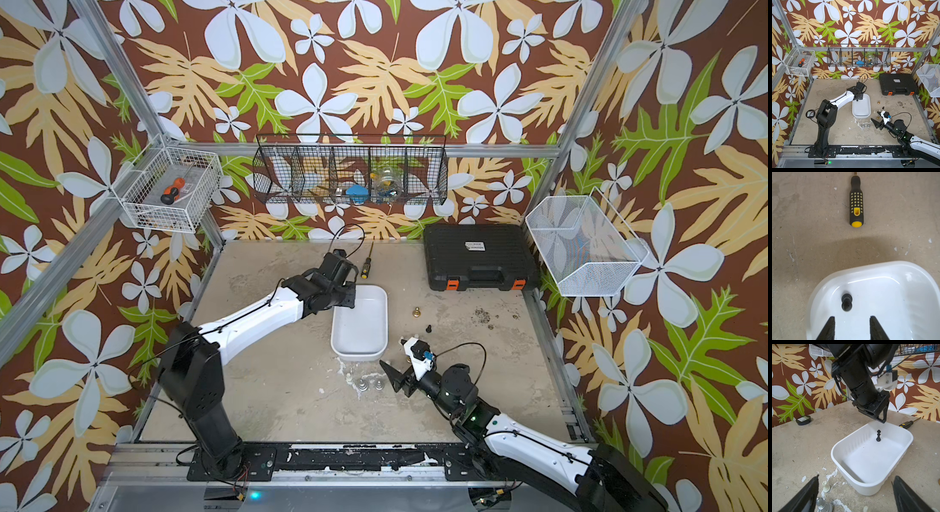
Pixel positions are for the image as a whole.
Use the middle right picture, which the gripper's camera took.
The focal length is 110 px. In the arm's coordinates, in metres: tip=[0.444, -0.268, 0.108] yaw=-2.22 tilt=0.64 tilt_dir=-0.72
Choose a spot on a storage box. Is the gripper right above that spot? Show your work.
Storage box: pixel (891, 264)
Where the gripper would land: (852, 309)
Offset right in the image: about 0.048 m
Offset up in the image: about 0.053 m
Image right, in the arm's axes = (cos(yaw), sin(yaw)) = (cos(-2.22), sin(-2.22)) = (-0.605, -0.797)
Image up, in the arm's axes = (-sin(yaw), cos(yaw)) = (0.797, -0.605)
Move = offset right * image right + offset up * image up = 0.048 * (-0.605, -0.797) + 0.053 * (0.797, -0.605) = (0.013, -0.070) m
Goal = tip + move = (0.444, -0.268) + (0.013, -0.070) = (0.457, -0.338) m
Distance to move = sqrt(0.013^2 + (-0.070)^2) = 0.071 m
Lined up (within 0.02 m)? 0.071 >= 0.02, so no
